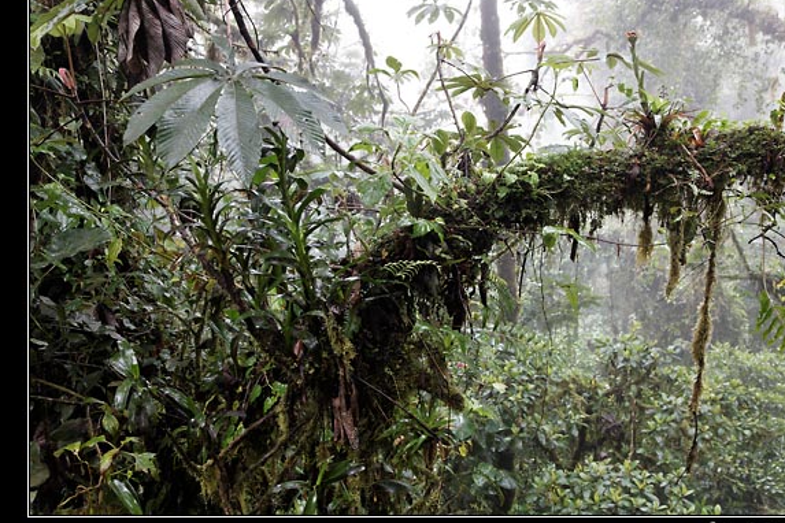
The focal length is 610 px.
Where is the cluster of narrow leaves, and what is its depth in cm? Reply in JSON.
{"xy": [228, 108], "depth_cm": 155.3}
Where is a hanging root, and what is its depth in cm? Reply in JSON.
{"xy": [703, 327], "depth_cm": 246.5}
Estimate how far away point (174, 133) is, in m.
1.499
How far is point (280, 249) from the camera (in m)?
1.988
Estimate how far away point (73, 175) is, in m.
2.360
